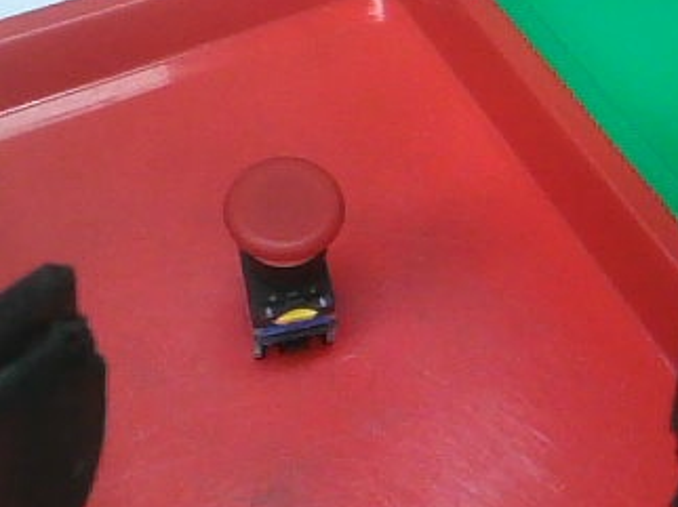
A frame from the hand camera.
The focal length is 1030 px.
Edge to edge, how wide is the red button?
3.6cm.
